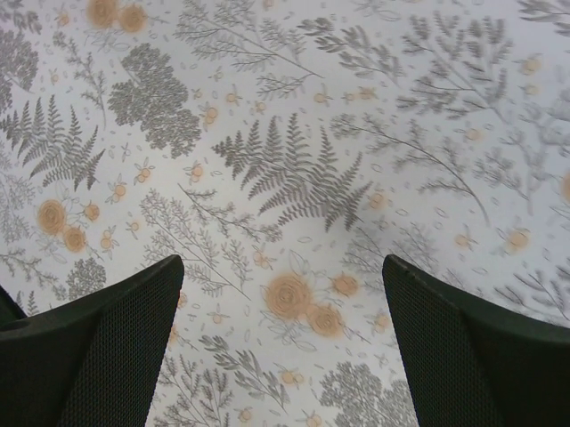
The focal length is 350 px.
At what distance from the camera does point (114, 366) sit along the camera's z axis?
9.1cm

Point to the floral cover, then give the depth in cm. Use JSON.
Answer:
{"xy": [285, 188], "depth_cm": 33.1}

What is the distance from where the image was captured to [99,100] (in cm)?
38.1

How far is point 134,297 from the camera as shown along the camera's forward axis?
0.102 metres

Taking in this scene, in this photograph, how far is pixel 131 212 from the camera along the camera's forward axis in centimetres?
37.3

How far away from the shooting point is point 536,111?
279 millimetres

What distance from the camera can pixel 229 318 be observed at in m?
0.348

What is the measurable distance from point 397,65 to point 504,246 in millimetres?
179

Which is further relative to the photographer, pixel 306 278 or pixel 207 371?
pixel 207 371

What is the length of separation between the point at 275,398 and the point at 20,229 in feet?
1.156

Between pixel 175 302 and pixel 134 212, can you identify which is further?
pixel 134 212

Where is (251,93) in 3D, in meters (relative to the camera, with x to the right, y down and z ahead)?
(-0.033, -0.120, 0.338)

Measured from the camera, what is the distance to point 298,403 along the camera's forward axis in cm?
33.2

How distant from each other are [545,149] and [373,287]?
179mm

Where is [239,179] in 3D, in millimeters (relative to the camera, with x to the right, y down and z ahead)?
(-45, -37, 342)

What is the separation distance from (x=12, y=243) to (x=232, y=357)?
30.4cm

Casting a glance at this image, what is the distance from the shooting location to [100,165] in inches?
15.05
